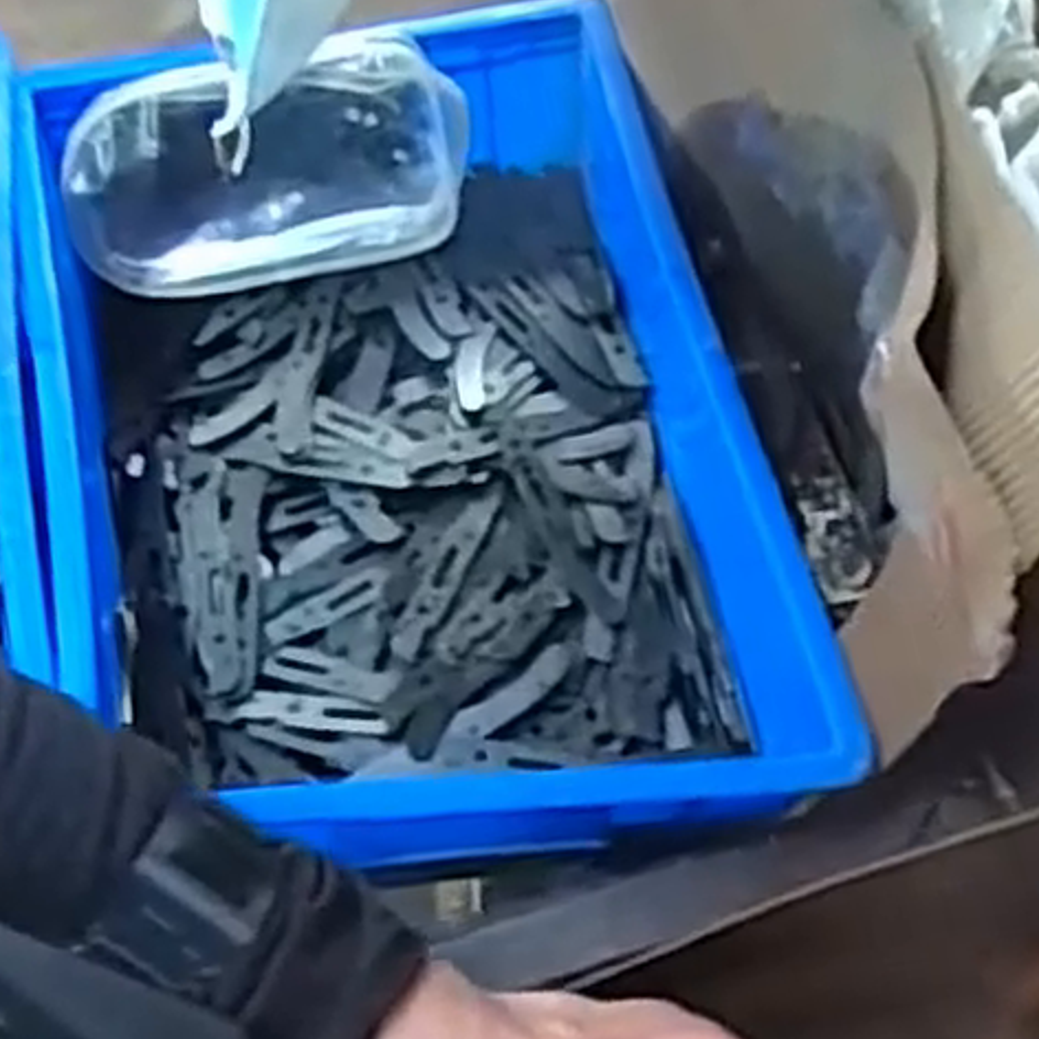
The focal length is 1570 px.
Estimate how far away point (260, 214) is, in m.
0.767
